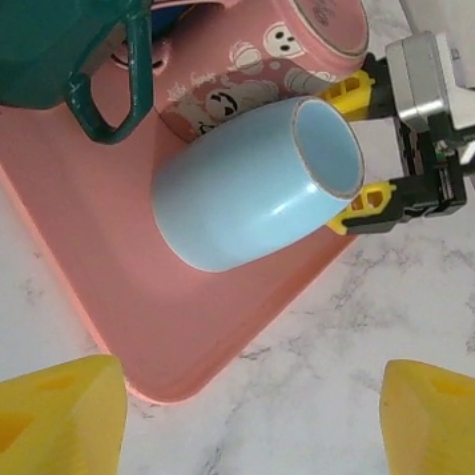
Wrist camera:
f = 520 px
Question: Reading the photo as a north-up map, which of the pink cartoon mug seen at <265, 39> or the blue mug seen at <252, 185> would you reach first when walking in from its southern edge?
A) the pink cartoon mug B) the blue mug
Answer: B) the blue mug

Question: Treating the image as a 2D array with row 0 at the bottom, is the blue mug seen at <252, 185> in a higher-numbered row than the pink cartoon mug seen at <265, 39>?
A) yes B) no
Answer: B) no

